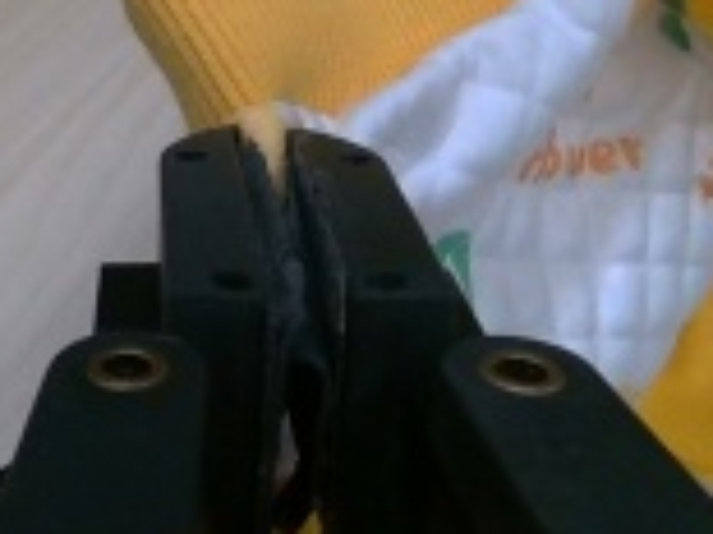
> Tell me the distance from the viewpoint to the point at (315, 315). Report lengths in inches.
The camera is 3.4 inches from the point at (315, 315).
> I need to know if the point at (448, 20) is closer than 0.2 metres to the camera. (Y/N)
Y
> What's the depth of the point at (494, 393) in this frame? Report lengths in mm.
Roughly 72 millimetres.
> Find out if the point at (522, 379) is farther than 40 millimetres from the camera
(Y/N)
Y
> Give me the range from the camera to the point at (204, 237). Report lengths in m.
Depth: 0.084 metres.
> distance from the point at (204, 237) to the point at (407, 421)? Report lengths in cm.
My estimate is 2.2 centimetres.
